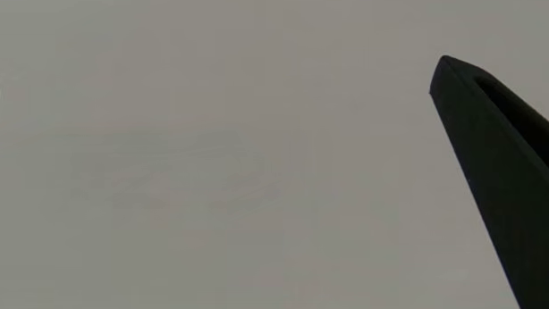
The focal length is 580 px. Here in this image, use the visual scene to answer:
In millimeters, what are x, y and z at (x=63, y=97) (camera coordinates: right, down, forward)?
(-93, -25, 241)

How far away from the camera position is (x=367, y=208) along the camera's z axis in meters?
0.218

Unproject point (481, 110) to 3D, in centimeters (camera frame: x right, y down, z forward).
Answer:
(3.5, -0.8, 10.7)

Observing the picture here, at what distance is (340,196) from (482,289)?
0.176 ft

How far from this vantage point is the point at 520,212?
9.7 centimetres

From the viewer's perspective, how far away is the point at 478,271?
8.08 inches

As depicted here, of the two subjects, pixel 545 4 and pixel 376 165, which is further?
pixel 545 4

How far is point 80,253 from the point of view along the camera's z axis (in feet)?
0.632

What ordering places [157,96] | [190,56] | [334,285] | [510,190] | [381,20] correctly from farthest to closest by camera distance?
[381,20] → [190,56] → [157,96] → [334,285] → [510,190]

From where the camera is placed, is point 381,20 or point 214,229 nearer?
point 214,229

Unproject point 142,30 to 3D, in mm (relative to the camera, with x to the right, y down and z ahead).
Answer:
(-66, -62, 277)

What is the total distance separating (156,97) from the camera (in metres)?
0.246

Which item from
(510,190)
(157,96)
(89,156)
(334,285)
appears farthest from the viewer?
(157,96)

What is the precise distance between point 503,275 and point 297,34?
0.463 feet

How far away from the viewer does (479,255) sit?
0.210 m

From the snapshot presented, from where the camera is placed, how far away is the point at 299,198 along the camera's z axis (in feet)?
0.715

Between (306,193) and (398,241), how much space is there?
0.035 meters

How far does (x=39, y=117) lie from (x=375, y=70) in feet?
0.494

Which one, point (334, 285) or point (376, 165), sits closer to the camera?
point (334, 285)

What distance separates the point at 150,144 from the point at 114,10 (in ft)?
0.323

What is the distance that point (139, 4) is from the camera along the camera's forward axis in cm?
29.3

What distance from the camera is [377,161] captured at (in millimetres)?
234

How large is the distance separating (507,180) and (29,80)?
212 millimetres
